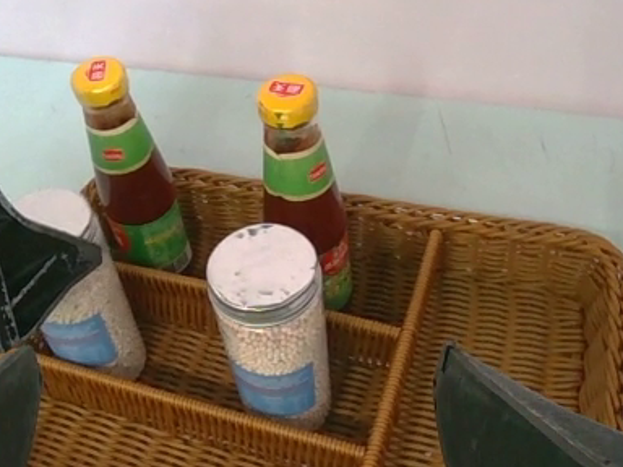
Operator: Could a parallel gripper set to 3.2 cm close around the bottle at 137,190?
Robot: no
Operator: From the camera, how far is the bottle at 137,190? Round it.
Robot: 0.46 m
